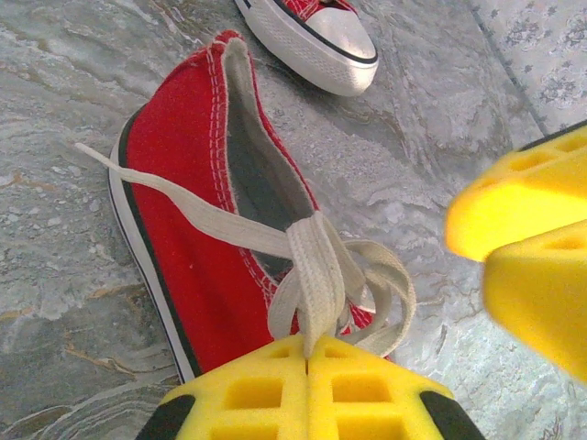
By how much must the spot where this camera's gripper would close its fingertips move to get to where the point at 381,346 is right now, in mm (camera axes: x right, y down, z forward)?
(23, 2, 13)

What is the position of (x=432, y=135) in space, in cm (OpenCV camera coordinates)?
(12.9, -8.2, 34.3)

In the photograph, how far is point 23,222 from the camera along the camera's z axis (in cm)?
13.2

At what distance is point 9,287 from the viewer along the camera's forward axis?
12.3 cm

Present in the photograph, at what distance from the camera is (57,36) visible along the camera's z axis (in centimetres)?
16.6

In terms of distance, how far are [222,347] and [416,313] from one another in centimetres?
15.8

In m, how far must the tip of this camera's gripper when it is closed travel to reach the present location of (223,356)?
0.037

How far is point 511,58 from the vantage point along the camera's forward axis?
628mm

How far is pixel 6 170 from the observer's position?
0.135 metres

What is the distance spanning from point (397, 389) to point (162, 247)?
9.3 centimetres

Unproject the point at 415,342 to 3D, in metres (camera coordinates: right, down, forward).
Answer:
(0.074, 0.077, 0.226)

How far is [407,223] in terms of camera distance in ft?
0.877

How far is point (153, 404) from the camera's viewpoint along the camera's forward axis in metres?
0.134

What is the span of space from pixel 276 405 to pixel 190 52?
0.203 meters

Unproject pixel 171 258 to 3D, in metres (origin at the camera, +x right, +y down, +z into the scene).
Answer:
(-0.044, 0.013, 0.125)

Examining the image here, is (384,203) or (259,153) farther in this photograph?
(384,203)

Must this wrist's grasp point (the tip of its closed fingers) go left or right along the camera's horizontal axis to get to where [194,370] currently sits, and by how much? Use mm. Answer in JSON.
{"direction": "left", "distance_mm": 38}

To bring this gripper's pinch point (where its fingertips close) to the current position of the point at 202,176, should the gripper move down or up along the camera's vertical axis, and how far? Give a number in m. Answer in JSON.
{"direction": "up", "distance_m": 0.050}

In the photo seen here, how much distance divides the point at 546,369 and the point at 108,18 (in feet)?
1.328

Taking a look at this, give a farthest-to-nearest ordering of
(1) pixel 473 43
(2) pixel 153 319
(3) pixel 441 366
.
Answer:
(1) pixel 473 43 > (3) pixel 441 366 > (2) pixel 153 319

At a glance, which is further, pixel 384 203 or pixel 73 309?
pixel 384 203

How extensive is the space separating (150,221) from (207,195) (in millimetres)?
26

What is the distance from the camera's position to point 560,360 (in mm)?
64

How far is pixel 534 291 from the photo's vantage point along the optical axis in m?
0.065

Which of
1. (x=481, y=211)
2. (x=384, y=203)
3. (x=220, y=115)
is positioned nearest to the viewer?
(x=481, y=211)

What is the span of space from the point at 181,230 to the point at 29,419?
0.076 m

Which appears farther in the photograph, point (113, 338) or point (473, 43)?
point (473, 43)
